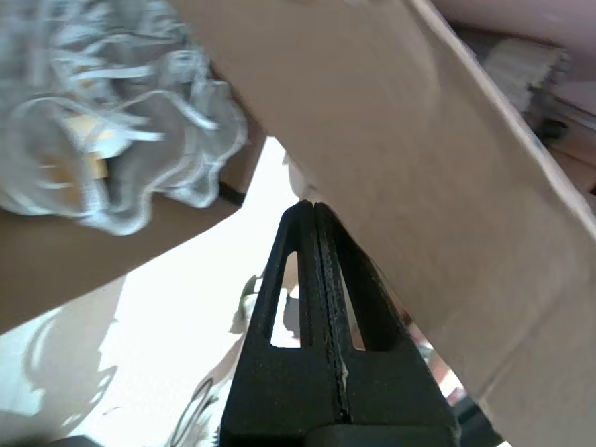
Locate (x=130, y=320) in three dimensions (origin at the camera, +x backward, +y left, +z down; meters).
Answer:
(-0.645, 0.254, 0.146)

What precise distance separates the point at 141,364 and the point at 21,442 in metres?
0.24

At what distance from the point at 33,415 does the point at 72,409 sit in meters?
0.09

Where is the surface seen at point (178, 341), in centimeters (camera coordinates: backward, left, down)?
(-84.3, 23.6, 23.0)

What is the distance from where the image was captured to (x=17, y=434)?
502mm

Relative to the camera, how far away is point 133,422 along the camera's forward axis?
821mm

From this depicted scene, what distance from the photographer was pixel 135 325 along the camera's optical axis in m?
0.66

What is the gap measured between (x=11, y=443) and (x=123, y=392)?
23.1cm

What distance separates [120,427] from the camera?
77.3cm

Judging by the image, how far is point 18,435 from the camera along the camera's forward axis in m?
0.50

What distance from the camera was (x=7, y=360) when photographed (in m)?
0.43

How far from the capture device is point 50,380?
52.1cm

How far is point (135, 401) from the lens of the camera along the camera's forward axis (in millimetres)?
787

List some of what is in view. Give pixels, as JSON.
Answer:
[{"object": "shoes", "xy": [67, 143]}]
